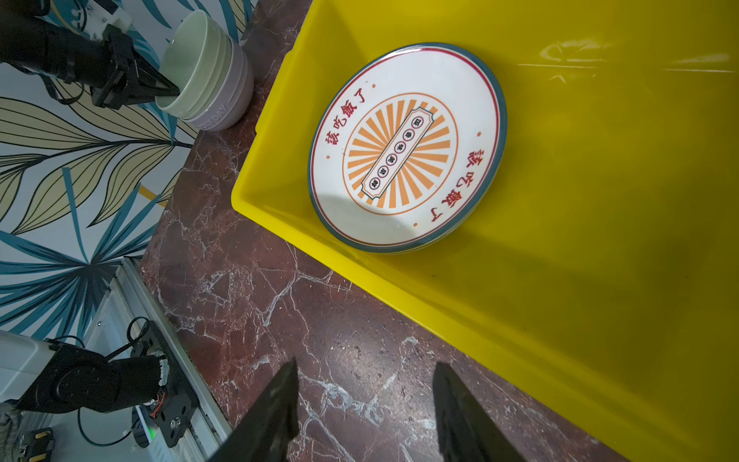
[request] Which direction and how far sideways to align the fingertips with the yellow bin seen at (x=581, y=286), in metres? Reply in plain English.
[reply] Maybe 0.164 meters to the right.
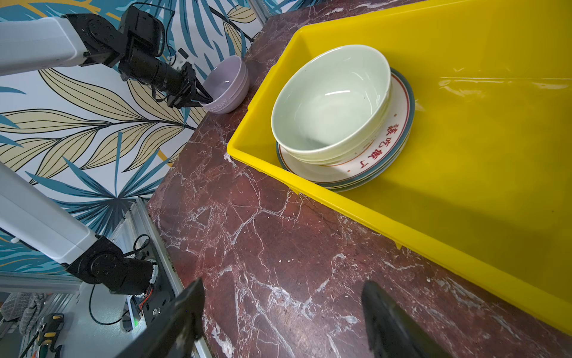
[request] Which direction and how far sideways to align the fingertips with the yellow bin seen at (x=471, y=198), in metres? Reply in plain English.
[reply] Maybe 0.203 meters to the right.
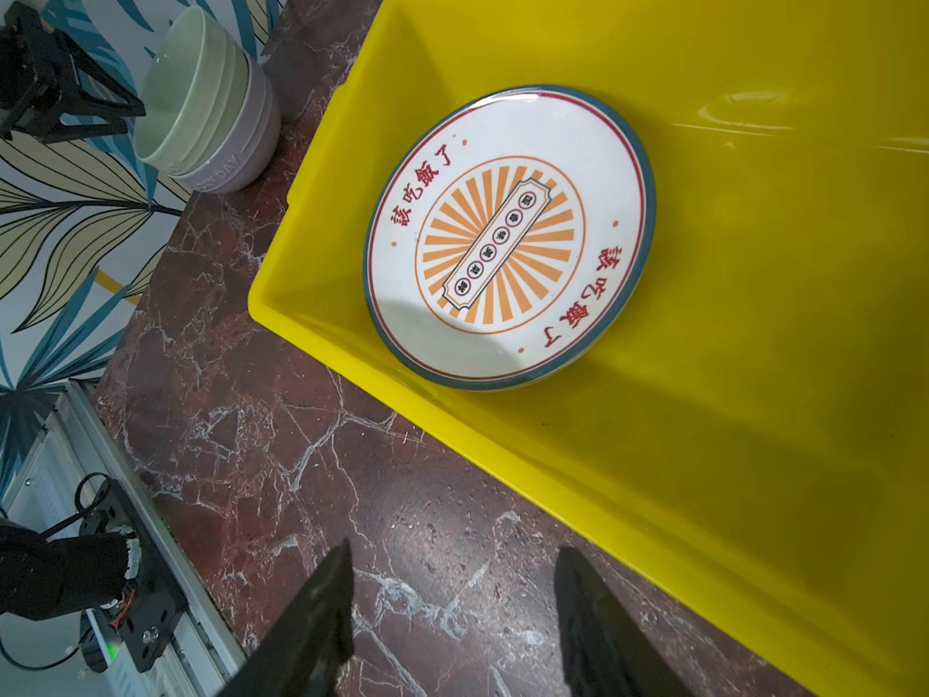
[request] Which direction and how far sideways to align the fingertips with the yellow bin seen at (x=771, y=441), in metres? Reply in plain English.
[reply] Maybe 0.170 meters to the right.
